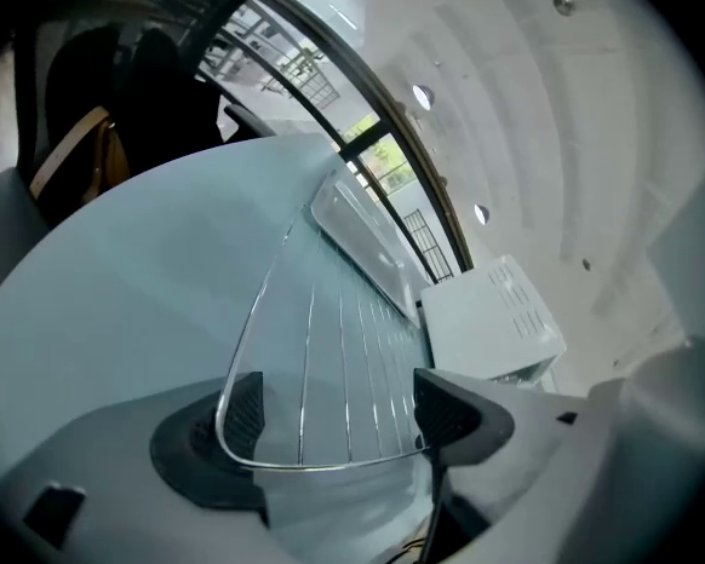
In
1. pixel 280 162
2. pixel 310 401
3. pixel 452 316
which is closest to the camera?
pixel 310 401

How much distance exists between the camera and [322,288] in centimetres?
18.9

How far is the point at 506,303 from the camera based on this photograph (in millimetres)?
321

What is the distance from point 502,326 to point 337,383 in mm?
347

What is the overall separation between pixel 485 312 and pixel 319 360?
1.203 ft

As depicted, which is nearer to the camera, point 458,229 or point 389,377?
point 389,377

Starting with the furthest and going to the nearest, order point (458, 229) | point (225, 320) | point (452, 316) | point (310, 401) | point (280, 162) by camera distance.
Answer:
point (458, 229) > point (452, 316) > point (280, 162) > point (310, 401) > point (225, 320)

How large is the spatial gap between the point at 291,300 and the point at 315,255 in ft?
0.234

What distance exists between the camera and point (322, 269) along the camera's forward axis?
0.203 meters

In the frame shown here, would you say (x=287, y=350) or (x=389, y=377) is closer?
(x=287, y=350)

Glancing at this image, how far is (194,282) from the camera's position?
0.089 m

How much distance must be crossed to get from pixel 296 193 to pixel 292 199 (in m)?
0.018

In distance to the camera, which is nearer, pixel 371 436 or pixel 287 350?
pixel 287 350

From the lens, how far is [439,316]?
16.11 inches

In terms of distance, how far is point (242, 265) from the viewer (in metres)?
0.123

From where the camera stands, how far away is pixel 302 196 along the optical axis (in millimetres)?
231

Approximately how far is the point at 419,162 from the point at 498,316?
582 millimetres

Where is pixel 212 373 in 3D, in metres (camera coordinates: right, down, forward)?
(-0.076, 0.050, 0.079)

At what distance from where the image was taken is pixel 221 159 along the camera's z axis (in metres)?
0.136

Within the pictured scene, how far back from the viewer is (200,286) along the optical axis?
0.091 metres

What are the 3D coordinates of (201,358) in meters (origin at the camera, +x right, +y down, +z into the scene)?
(-0.081, 0.042, 0.077)

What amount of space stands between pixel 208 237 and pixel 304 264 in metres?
0.092

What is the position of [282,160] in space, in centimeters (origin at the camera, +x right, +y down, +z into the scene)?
(-10.0, -17.9, 23.0)
